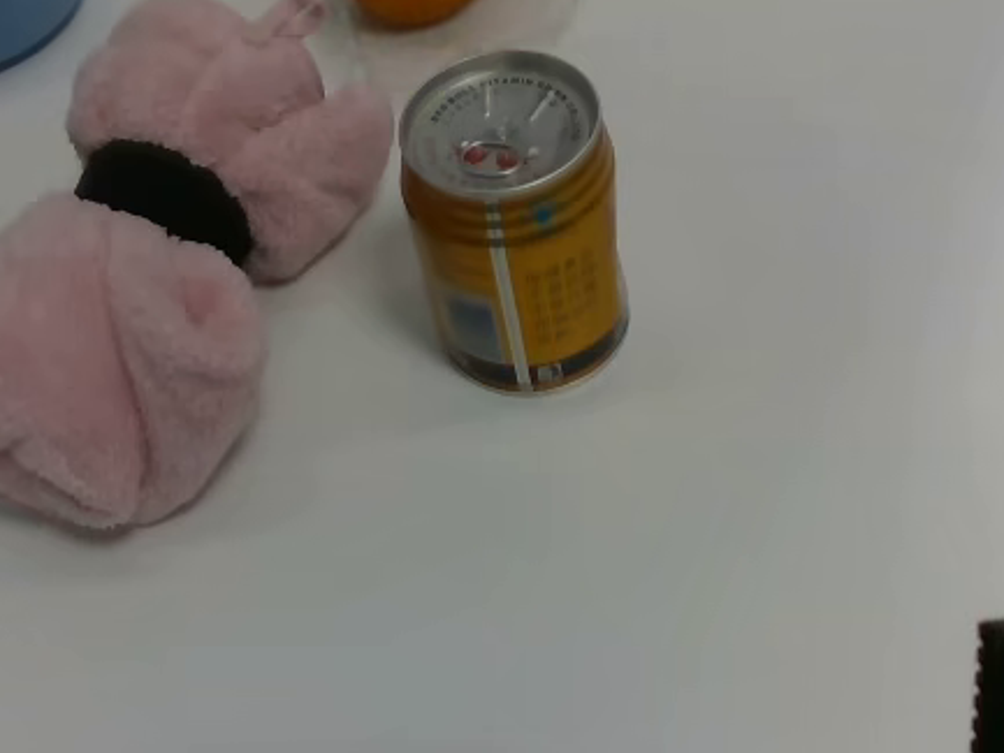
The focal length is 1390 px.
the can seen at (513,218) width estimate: 0.058m
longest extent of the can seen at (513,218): 0.100m
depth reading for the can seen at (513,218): 0.372m
